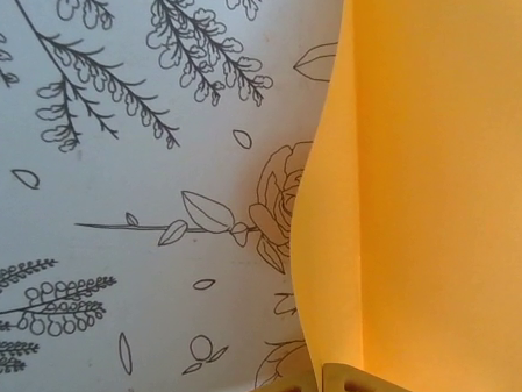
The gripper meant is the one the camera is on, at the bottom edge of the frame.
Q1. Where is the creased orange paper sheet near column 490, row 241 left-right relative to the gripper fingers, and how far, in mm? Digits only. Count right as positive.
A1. 40

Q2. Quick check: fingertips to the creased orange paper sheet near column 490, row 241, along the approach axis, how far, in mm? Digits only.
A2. 27

